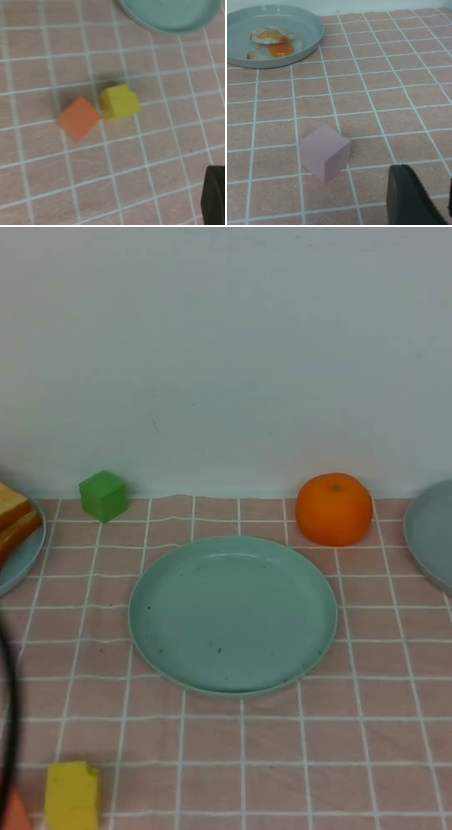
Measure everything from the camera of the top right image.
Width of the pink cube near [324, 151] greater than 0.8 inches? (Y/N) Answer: Y.
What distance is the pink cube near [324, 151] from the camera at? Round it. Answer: Its depth is about 10 inches.
